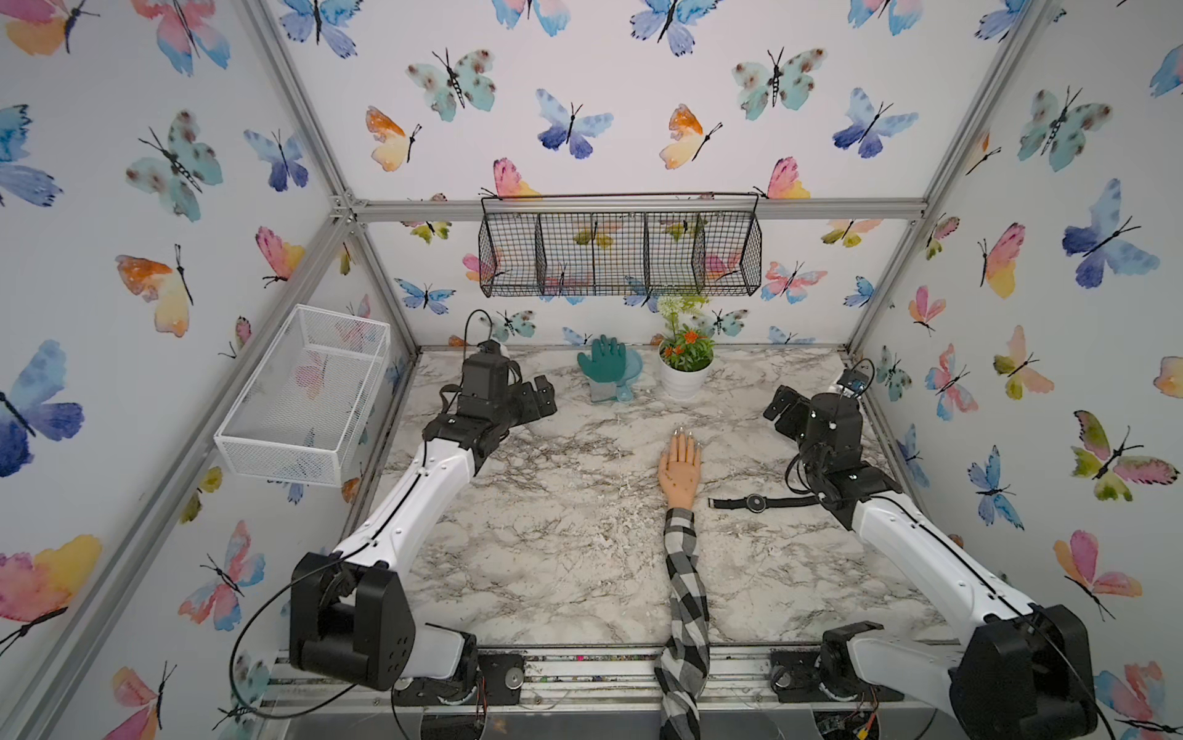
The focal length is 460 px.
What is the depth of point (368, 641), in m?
0.41
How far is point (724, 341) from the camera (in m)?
1.27
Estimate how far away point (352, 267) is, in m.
1.01
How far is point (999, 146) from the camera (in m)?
0.80
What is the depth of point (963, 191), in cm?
90.0
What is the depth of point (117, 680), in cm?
52.6
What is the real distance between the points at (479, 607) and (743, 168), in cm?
96.6
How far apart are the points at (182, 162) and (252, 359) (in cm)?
27.4
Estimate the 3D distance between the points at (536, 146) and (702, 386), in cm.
62.6
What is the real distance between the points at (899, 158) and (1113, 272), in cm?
41.6
